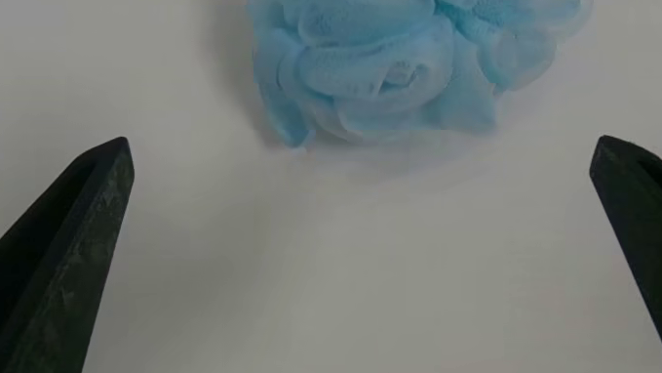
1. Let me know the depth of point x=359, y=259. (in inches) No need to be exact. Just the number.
13
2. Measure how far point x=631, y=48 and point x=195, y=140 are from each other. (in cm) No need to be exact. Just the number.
23
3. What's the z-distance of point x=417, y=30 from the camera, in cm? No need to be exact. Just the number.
24
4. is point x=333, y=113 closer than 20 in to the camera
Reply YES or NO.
YES
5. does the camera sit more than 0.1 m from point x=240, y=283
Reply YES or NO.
YES
